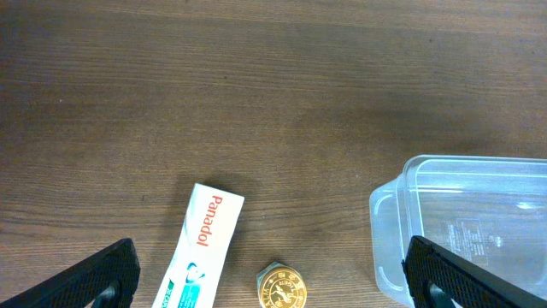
Would it be wrong to say the part of the container at (466, 201) is in the left half of the picture?
Yes.

To drag the container at (466, 201) toward the centre of the photo, which way should it be pulled, left or right?
Left.

